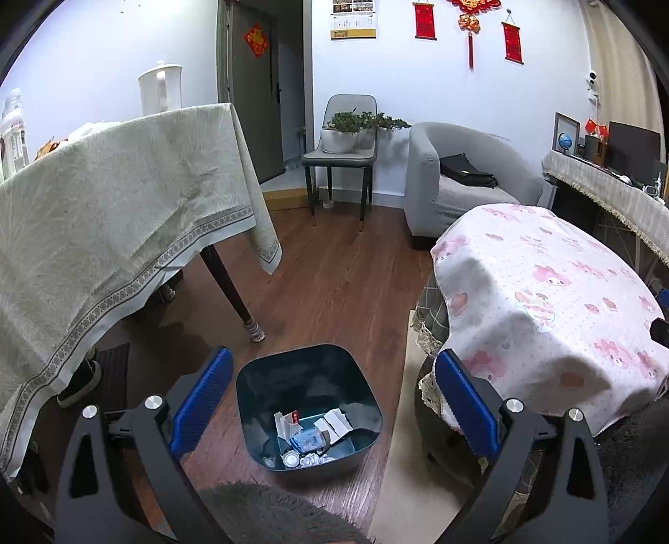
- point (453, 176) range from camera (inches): 47.9
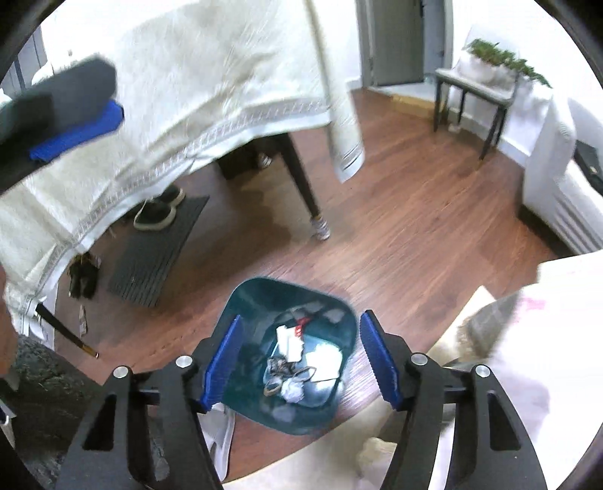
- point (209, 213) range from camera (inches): 36.8
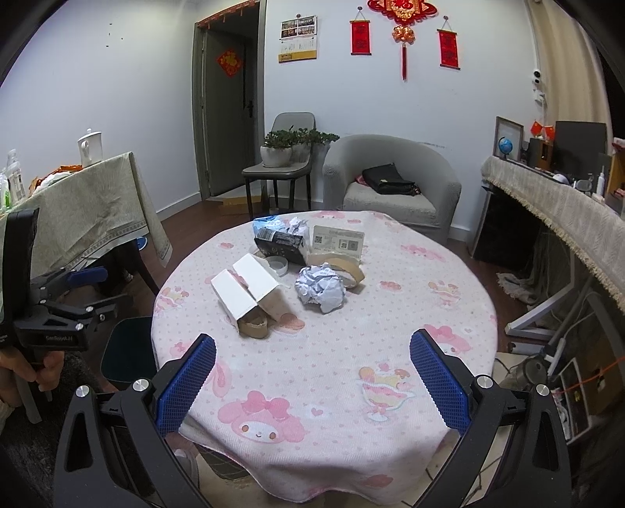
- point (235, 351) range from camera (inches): 8.8
